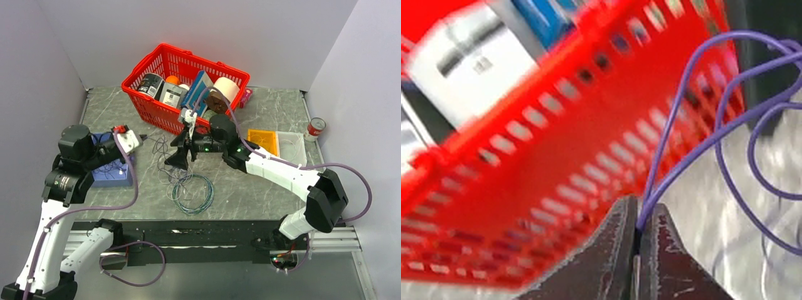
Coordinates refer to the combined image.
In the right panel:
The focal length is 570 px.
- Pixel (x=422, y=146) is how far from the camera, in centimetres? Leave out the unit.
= 42.5
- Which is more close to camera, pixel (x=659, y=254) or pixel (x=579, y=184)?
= pixel (x=659, y=254)
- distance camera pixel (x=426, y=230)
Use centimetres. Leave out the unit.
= 45.4
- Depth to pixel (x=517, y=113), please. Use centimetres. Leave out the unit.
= 38.6
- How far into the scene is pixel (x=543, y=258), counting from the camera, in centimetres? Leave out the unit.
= 57.6
